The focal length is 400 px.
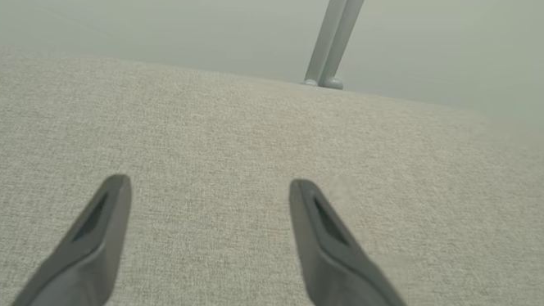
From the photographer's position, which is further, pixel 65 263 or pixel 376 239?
pixel 376 239

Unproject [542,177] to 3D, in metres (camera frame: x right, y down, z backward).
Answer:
(0.226, 0.022, -0.376)

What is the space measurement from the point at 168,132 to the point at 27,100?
0.374 feet

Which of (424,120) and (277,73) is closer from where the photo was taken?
(424,120)

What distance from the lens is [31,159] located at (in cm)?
22.9

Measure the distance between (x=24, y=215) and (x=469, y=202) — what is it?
29.3 centimetres

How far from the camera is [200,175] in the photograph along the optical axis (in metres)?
0.256

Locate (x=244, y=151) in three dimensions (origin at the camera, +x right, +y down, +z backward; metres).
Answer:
(-0.020, -0.001, -0.291)

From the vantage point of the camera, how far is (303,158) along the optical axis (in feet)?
0.998

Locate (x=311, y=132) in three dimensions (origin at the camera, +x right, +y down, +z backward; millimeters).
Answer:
(31, -17, -341)

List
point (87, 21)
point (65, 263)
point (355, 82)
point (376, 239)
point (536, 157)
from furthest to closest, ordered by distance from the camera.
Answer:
point (355, 82)
point (87, 21)
point (536, 157)
point (376, 239)
point (65, 263)

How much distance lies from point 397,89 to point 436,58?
0.277 feet

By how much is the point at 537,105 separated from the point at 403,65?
33.6 cm

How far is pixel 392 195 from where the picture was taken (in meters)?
0.292

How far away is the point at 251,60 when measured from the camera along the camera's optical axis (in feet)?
2.394

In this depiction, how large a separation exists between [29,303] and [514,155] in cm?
42.7

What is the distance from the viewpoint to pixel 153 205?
0.739 feet

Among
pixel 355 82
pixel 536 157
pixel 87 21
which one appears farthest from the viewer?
pixel 355 82

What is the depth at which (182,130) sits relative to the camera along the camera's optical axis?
294 mm

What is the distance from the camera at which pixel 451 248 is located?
10.38 inches

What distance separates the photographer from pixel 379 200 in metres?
0.283

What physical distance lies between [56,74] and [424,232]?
313 millimetres

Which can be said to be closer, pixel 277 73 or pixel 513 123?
pixel 513 123
